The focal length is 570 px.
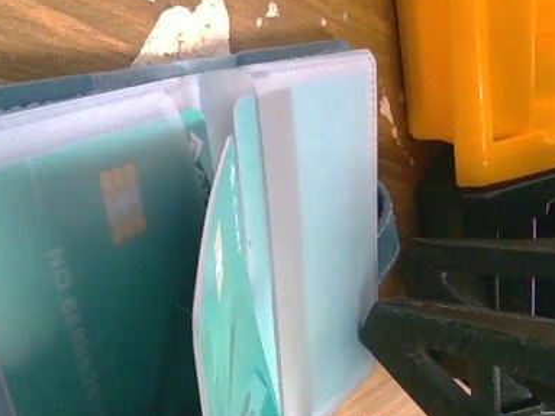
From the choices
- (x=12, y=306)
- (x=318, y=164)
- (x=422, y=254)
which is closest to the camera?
(x=12, y=306)

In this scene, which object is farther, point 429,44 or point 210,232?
point 429,44

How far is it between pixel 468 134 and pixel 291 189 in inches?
3.53

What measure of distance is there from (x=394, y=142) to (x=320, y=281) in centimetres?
9.5

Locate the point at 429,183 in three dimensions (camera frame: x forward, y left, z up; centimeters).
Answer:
(24.1, -6.1, 0.9)

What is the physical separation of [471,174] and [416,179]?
44 millimetres

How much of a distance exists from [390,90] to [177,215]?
0.459 ft

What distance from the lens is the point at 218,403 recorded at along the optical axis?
92mm

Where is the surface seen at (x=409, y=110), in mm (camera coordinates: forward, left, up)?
(227, -49, 36)

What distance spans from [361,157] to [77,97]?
0.303 ft

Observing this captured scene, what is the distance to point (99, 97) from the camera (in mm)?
82

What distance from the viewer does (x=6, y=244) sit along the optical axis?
6.7cm

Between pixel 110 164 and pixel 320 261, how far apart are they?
0.237 feet

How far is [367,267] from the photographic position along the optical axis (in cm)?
16.6

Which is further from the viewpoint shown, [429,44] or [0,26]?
[429,44]

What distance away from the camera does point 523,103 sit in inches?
7.75

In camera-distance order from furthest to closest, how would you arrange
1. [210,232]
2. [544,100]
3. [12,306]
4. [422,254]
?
[544,100], [422,254], [210,232], [12,306]

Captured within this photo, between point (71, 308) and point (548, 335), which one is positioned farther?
point (548, 335)

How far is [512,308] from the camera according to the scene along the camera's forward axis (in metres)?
0.21

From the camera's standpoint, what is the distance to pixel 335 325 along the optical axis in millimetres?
152

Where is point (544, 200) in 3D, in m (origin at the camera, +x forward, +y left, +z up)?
(0.206, -0.091, 0.002)

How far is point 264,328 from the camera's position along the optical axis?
0.12 meters

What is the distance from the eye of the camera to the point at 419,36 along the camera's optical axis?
0.21 meters
